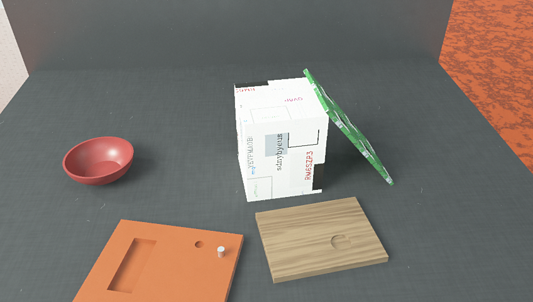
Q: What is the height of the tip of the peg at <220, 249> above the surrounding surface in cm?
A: 1.1
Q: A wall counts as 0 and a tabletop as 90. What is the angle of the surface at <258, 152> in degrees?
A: 0
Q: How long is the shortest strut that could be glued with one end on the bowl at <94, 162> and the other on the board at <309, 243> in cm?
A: 20.3
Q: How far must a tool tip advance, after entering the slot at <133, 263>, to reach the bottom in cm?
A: 0.8
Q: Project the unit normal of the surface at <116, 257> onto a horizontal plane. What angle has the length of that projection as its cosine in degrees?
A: 90
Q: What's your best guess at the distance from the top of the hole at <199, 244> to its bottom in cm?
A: 0.4
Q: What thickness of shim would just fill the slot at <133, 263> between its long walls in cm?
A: 3.0
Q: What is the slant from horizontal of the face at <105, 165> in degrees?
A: 0
